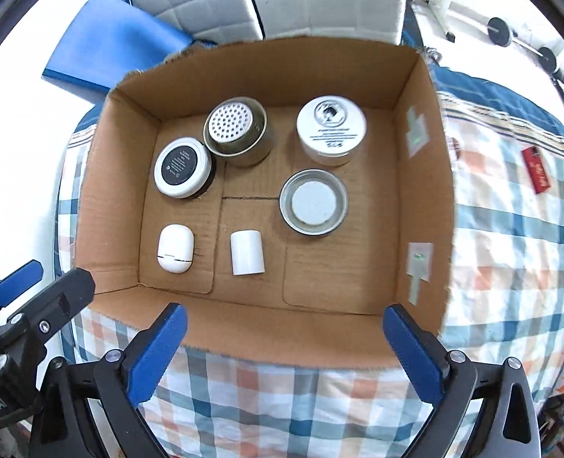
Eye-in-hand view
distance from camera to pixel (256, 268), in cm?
~22.7 cm.
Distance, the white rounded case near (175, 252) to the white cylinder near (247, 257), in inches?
~3.4 in.
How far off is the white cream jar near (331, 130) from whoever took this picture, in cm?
~20.7 cm.
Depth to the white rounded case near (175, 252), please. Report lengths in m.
~0.244 m.
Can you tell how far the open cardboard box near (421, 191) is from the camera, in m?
~0.176 m.
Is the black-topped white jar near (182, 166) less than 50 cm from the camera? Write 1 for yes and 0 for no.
1
